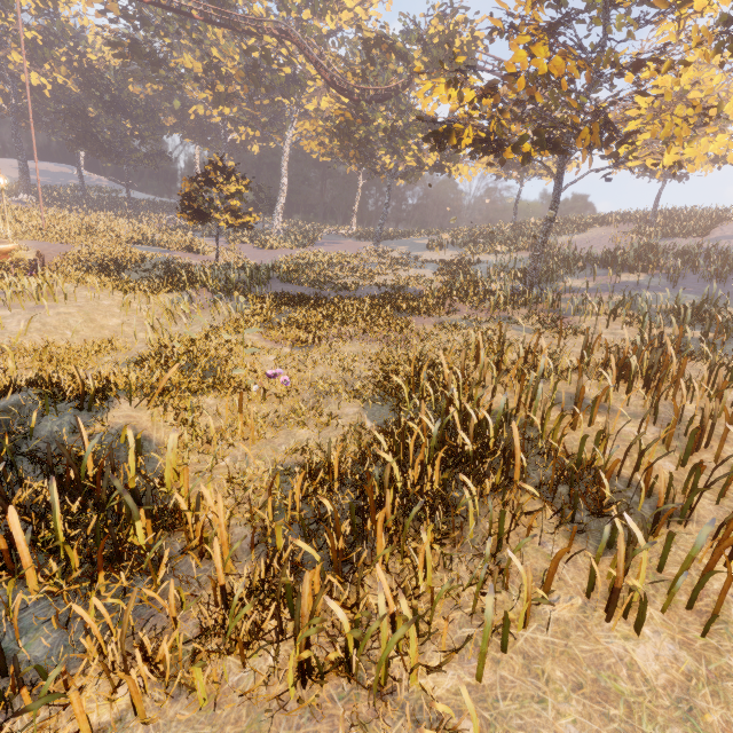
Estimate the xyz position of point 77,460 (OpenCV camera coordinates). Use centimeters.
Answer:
(-495, 162, 627)

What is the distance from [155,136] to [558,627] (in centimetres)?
6933

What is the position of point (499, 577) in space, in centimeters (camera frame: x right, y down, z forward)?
(164, 260, 451)

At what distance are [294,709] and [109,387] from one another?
6.89m

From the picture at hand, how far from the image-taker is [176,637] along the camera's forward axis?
148 inches

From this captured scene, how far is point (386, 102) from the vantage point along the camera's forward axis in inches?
1400

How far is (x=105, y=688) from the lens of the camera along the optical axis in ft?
11.7

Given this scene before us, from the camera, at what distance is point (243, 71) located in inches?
1587

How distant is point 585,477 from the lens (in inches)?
238

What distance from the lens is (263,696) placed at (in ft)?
11.6

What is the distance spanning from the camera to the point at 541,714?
334 centimetres

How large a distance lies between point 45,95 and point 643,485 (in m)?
82.7

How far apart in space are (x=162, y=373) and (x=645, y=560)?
33.5 ft

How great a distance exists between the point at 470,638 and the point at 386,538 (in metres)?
1.77

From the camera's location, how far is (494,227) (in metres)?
43.8

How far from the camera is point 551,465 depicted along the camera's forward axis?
6602 mm

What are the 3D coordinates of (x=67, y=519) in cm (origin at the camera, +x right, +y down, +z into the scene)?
(-438, 223, 536)

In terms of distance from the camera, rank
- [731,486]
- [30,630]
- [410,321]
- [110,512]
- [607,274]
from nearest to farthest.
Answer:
[30,630] < [110,512] < [731,486] < [410,321] < [607,274]

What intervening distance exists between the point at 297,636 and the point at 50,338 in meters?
14.5

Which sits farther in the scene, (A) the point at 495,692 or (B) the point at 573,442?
(B) the point at 573,442

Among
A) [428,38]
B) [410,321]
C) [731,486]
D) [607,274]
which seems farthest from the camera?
[428,38]

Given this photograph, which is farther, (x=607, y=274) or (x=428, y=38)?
(x=428, y=38)

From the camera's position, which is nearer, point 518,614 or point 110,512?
point 518,614
